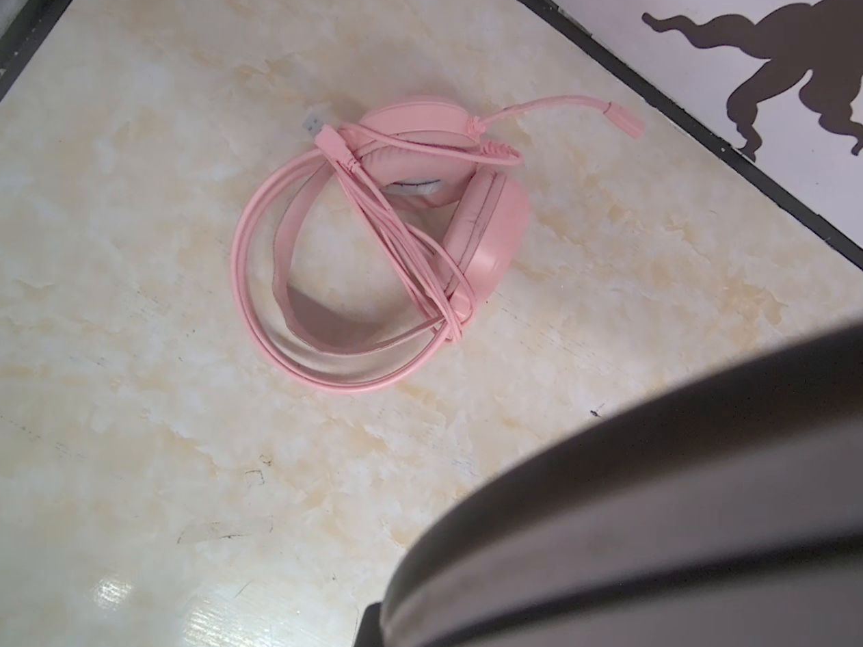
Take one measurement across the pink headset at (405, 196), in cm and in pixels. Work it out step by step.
Real size ≈ 15.5 cm
Endpoints: (324, 125), (499, 280)
Apparent size = √((499 - 324)² + (280 - 125)²) = 234 px
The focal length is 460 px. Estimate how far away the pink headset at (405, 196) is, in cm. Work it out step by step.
Distance = focal length × real size / apparent size = 460 × 15.5 / 234 = 30.5 cm
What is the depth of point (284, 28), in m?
0.39
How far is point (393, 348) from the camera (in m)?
0.39
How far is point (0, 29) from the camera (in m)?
0.37
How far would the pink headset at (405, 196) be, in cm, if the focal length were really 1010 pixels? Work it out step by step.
Distance = focal length × real size / apparent size = 1010 × 15.5 / 234 = 66.9 cm
